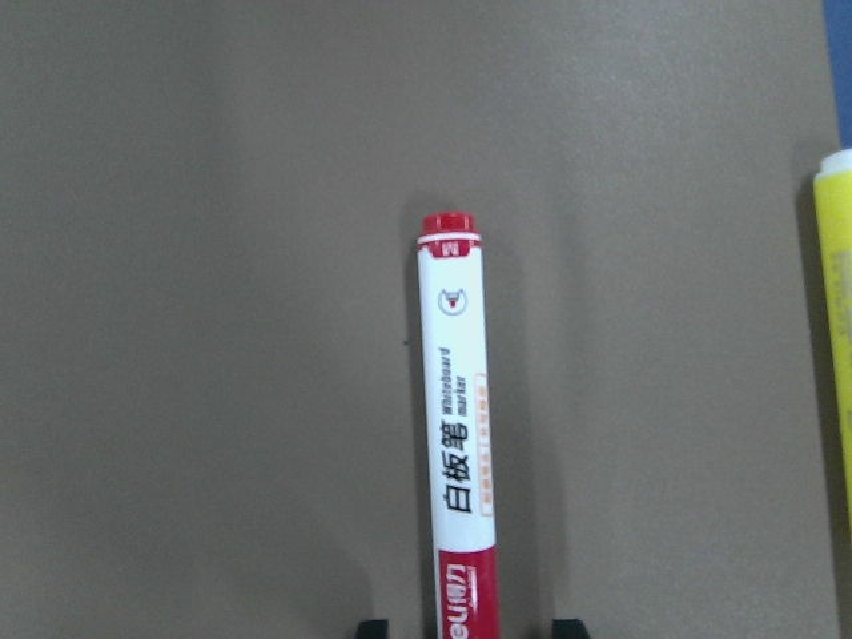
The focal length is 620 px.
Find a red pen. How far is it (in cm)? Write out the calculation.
Location: (455, 401)
Edge pixels: (426, 427), (488, 424)
Apparent span = sqrt((488 - 426)**2 + (427 - 424)**2) = 62 px
True span ~ 1.5 cm
Distance = focal length * true span / apparent span = 620 * 1.5 / 62 = 15.0 cm
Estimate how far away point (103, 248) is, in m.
0.160
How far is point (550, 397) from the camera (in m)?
0.159
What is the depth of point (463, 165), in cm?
16.1
